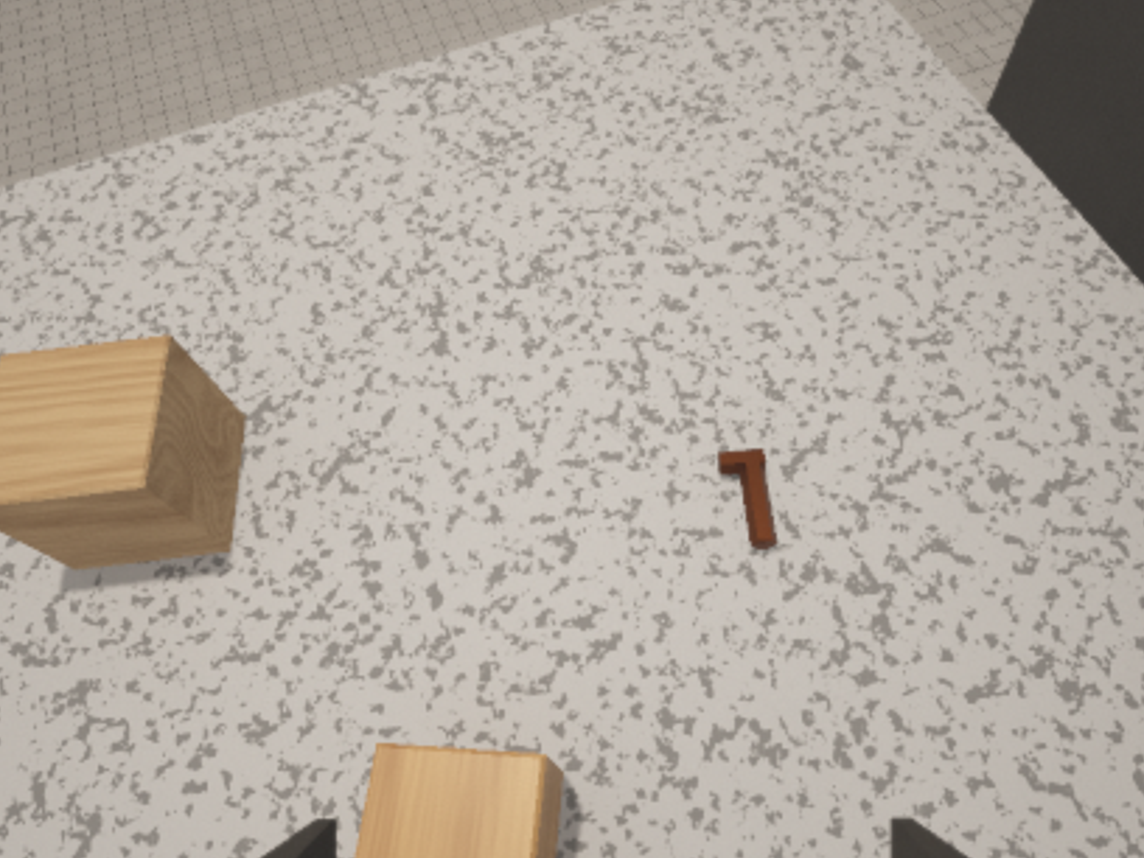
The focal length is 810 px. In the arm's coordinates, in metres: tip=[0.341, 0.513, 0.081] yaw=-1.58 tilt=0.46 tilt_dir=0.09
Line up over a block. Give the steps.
Block: at (455, 850)
Where the gripper would land: (629, 850)
Offset right in the image ≈ -0.041 m
Offset up in the image ≈ 0.000 m
Image right, in the arm's axes = (cos(yaw), sin(yaw)) = (cos(-1.58), sin(-1.58)) = (-0.009, -1.000)
Image up, in the arm's axes = (-sin(yaw), cos(yaw)) = (1.000, -0.009)
Move = offset right × image right + offset up × image up = -0.041 × (-0.009, -1.000) + 0.000 × (1.000, -0.009) = (0.000, 0.041) m
Target = tip + move = (0.341, 0.513) + (0.000, 0.041) = (0.341, 0.554) m
Distance to move = √(0.000² + 0.041²) = 0.041 m
Lined up already (within 0.02 m)? 0.041 ≥ 0.02, so no
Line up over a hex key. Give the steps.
Hex key: at (752, 494)
Where the gripper would land: (629, 850)
Offset right in the image ≈ 0.044 m
Offset up in the image ≈ 0.110 m
Image right, in the arm's axes = (cos(yaw), sin(yaw)) = (cos(-1.58), sin(-1.58)) = (-0.009, -1.000)
Image up, in the arm's axes = (-sin(yaw), cos(yaw)) = (1.000, -0.009)
Move = offset right × image right + offset up × image up = 0.044 × (-0.009, -1.000) + 0.110 × (1.000, -0.009) = (0.110, -0.045) m
Target = tip + move = (0.341, 0.513) + (0.110, -0.045) = (0.451, 0.468) m
Distance to move = √(0.110² + (-0.045)²) = 0.119 m
Lined up already (within 0.02 m)? 0.119 ≥ 0.02, so no
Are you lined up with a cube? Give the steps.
Cube: at (107, 455)
Where the gripper would land: (629, 850)
Offset right in the image ≈ -0.154 m
Offset up in the image ≈ 0.107 m
Image right, in the arm's axes = (cos(yaw), sin(yaw)) = (cos(-1.58), sin(-1.58)) = (-0.009, -1.000)
Image up, in the arm's axes = (-sin(yaw), cos(yaw)) = (1.000, -0.009)
Move = offset right × image right + offset up × image up = -0.154 × (-0.009, -1.000) + 0.107 × (1.000, -0.009) = (0.108, 0.153) m
Target = tip + move = (0.341, 0.513) + (0.108, 0.153) = (0.449, 0.666) m
Distance to move = √(0.108² + 0.153²) = 0.187 m
Lined up (within 0.02 m)? 0.187 ≥ 0.02, so no
